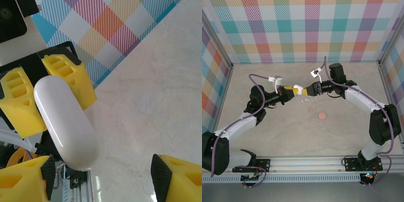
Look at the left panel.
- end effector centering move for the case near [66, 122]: 2.0 cm left and 2.2 cm up
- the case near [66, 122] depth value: 9.0 cm
